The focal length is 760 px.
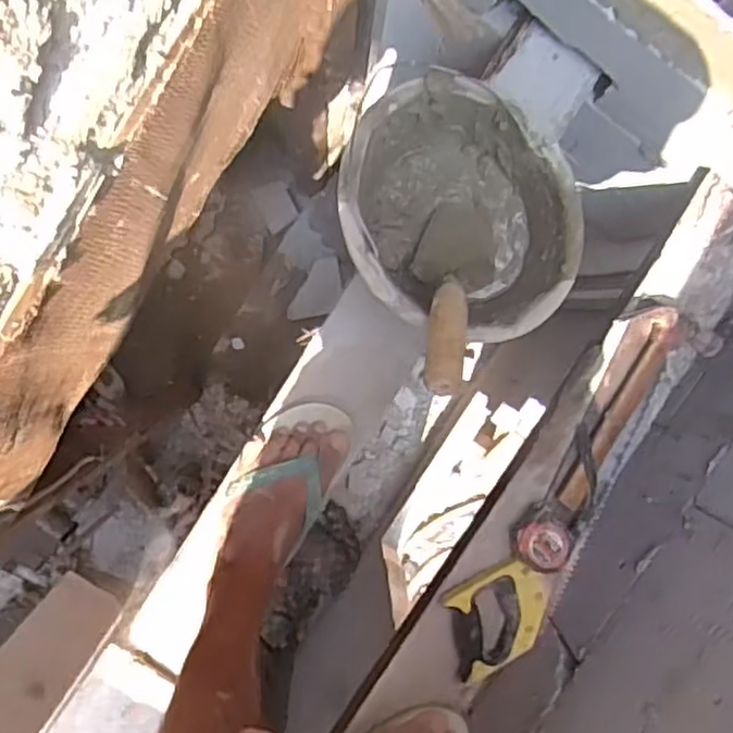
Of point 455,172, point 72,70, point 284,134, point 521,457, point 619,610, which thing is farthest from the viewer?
point 284,134

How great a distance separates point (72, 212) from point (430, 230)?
38.3 centimetres

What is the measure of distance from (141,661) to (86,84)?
684mm

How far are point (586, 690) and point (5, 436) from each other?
2.690ft

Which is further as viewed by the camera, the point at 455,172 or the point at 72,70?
the point at 455,172

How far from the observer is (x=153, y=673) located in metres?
0.94

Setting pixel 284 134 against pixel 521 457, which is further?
pixel 284 134

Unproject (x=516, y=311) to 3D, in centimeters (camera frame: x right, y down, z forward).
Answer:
(15.4, -5.7, 78.4)

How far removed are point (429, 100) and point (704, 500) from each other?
0.69 metres

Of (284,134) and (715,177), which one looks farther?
(284,134)

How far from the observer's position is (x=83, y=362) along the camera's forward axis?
961mm

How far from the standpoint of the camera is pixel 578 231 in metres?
0.75

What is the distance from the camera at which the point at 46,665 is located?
71.1 cm

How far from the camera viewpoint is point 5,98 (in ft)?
1.57

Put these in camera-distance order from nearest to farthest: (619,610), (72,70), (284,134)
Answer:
1. (72,70)
2. (619,610)
3. (284,134)

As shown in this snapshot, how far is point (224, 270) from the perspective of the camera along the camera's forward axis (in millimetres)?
2872

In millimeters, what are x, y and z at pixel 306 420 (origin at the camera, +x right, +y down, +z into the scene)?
(-72, 64, 902)

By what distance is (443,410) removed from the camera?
2.91 meters

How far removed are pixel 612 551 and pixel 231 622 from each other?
659 mm

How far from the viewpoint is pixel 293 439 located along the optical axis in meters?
0.89

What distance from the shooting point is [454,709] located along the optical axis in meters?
0.95

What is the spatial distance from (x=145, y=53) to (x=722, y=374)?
3.316ft

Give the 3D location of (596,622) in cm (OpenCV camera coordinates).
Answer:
(34.9, 38.9, 115.3)
